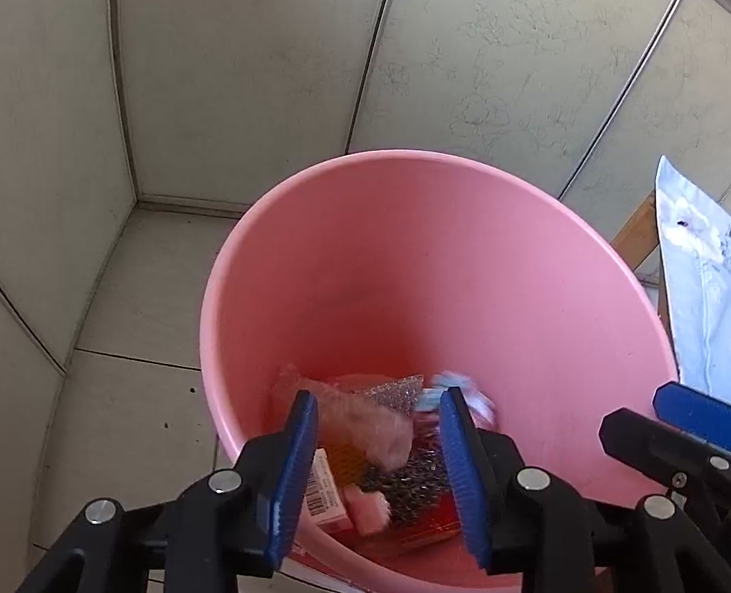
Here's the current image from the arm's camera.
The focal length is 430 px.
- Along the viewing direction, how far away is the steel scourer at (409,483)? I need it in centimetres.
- Its depth is about 24.2 centimetres.
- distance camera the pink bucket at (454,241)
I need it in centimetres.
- Approximately 26.3 centimetres.
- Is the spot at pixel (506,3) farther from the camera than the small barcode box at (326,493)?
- Yes
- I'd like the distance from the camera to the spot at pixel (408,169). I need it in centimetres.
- Roughly 22.7 centimetres from the viewpoint.
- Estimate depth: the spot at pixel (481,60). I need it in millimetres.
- 521 millimetres.
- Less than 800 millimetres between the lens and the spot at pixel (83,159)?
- Yes
